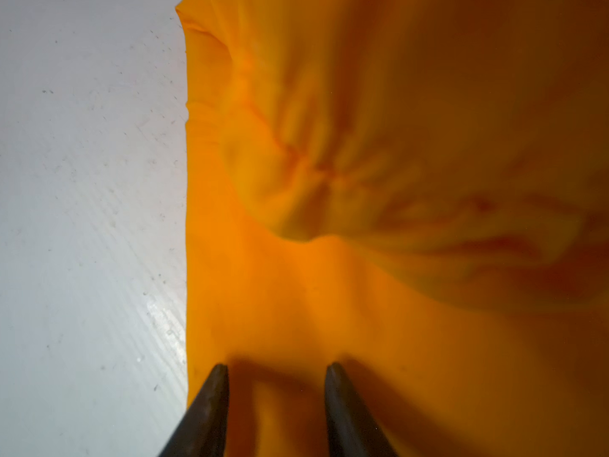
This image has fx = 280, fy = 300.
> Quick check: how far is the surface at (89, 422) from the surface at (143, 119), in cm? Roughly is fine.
That's roughly 14 centimetres.
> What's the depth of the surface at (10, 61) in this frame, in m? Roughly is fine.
I'd estimate 0.19 metres.
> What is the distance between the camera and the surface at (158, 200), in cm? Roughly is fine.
I'd say 14 centimetres.
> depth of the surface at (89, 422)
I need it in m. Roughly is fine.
0.12 metres from the camera.
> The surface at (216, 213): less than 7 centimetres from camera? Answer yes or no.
no
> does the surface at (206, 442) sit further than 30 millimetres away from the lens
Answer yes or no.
yes
